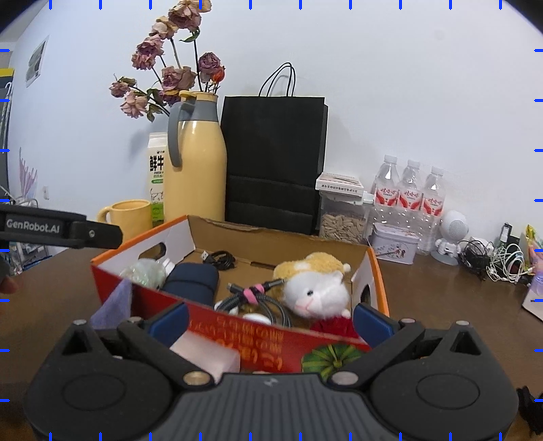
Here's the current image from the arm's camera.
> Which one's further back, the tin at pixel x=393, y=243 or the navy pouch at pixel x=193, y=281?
The tin
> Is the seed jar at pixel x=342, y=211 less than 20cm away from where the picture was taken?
No
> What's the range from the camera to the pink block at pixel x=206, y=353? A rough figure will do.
Approx. 20cm
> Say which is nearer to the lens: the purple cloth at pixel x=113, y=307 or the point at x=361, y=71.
The purple cloth at pixel x=113, y=307
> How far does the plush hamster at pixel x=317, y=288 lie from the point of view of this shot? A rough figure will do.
Approx. 26cm
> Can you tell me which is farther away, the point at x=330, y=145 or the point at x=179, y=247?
The point at x=330, y=145
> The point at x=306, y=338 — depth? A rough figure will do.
Approx. 19cm
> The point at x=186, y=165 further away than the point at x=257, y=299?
Yes
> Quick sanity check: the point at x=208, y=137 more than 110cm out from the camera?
No
